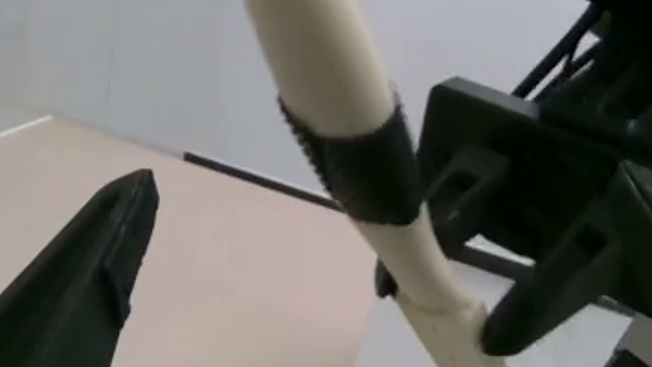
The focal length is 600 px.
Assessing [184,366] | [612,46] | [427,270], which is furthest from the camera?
[184,366]

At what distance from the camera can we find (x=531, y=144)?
9.09 inches

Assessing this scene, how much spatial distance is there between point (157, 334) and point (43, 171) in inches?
15.95

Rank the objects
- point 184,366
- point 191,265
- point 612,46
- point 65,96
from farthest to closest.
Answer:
point 65,96 > point 191,265 > point 184,366 > point 612,46

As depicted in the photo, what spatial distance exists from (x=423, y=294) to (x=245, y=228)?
2.256 feet

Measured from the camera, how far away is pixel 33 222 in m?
0.720

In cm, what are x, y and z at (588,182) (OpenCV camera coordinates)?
(9.9, 0.0, 22.4)

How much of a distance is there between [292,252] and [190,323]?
23.3cm

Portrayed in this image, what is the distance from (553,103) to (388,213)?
0.375 ft

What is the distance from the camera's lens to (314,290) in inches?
29.05

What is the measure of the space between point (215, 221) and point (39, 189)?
233 mm

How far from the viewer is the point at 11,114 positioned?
0.939m

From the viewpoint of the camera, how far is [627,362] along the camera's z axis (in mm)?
452

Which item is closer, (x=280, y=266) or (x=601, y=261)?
(x=601, y=261)

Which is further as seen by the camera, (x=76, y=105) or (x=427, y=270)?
(x=76, y=105)

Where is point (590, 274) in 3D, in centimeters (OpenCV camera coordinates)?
(8.6, 2.9, 19.0)

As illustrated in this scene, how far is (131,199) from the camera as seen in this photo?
11.4 centimetres

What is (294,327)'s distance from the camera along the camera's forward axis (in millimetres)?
655

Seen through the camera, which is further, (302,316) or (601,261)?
(302,316)

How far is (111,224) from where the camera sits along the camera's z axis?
0.106m

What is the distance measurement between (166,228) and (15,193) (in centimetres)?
19.4

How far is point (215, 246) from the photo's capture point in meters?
0.775

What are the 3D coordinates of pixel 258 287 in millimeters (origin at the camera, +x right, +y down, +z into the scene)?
(-81, 125, 714)
